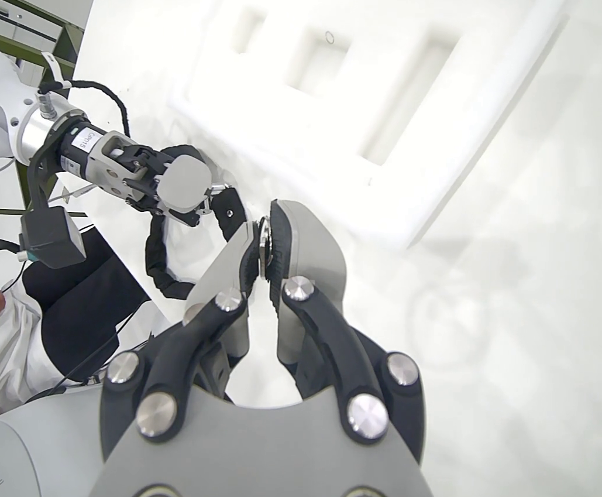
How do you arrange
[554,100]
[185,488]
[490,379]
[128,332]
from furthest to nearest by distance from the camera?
[128,332] → [490,379] → [554,100] → [185,488]

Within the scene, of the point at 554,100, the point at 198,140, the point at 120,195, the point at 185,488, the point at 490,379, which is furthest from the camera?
the point at 198,140

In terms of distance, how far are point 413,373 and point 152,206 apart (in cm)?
31.7

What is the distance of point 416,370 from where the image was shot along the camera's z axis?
77 millimetres

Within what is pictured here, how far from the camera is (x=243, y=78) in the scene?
0.258m

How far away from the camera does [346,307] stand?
273mm

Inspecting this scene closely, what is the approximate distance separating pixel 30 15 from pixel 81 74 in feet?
4.506

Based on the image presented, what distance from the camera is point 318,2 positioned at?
0.215 metres

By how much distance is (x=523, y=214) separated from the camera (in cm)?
20.1

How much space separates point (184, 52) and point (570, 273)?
1.501 ft

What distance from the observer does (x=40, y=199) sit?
22.1 centimetres

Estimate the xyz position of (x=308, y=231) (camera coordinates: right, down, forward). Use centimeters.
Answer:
(0.2, -0.7, 10.7)

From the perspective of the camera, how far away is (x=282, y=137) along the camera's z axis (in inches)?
9.49

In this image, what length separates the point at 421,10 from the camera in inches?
7.17

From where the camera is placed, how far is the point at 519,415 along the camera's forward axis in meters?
0.217

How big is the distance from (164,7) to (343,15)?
31.0 cm

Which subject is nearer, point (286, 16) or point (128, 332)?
point (286, 16)

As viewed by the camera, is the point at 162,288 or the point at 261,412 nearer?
the point at 261,412

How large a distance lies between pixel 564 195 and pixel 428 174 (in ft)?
0.304

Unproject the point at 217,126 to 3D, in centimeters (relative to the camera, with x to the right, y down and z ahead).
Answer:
(-8.6, -12.4, 26.9)

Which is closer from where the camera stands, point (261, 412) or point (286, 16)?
point (261, 412)

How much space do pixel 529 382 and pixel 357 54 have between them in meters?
0.277

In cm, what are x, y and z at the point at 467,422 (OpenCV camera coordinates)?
(13.1, 13.8, 23.5)
